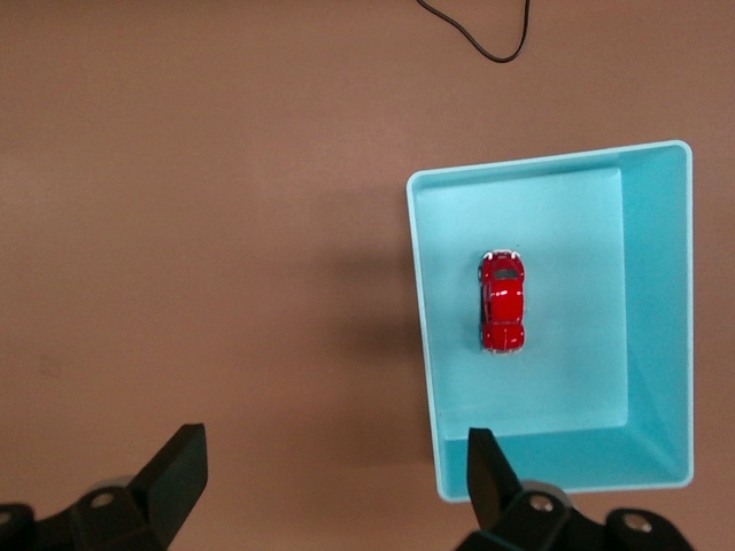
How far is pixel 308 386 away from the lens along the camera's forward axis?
52.3 centimetres

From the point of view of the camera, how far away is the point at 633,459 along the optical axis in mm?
457

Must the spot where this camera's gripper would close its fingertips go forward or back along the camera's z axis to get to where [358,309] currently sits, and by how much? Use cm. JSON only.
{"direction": "forward", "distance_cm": 34.2}

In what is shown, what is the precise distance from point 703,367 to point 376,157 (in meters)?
0.435

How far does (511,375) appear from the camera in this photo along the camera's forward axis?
1.665ft

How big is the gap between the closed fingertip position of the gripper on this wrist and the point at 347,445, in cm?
39.4

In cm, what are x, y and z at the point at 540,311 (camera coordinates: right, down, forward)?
(19.0, 3.8, 49.4)

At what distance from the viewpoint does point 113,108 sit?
0.489 m

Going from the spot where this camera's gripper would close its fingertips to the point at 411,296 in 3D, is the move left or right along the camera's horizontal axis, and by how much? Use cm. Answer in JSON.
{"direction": "right", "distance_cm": 5.7}

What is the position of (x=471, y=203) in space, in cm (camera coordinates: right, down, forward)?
(11.0, -8.0, 48.2)

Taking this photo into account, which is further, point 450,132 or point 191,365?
point 191,365

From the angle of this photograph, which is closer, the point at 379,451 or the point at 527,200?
the point at 527,200

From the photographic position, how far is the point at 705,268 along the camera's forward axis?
0.477 metres

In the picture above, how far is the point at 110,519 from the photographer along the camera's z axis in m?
0.099

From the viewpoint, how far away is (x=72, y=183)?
50.4 centimetres

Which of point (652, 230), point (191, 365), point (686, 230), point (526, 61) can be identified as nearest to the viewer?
point (686, 230)

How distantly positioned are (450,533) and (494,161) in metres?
0.444

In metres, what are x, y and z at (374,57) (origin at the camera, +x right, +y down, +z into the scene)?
(0.005, -0.231, 0.466)

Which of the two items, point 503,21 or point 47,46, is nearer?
point 503,21

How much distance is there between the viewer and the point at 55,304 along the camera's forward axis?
0.526 meters

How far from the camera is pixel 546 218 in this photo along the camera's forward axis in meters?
0.479

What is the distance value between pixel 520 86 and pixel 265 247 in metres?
0.324

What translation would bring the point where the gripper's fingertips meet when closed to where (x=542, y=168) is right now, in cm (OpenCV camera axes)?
(17.1, -16.2, 24.9)

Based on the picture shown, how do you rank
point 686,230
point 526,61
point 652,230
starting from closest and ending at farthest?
point 686,230, point 652,230, point 526,61

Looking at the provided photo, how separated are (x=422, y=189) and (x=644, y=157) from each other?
212mm

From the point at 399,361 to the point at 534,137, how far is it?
0.286 metres

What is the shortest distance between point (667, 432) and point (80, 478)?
0.683 meters
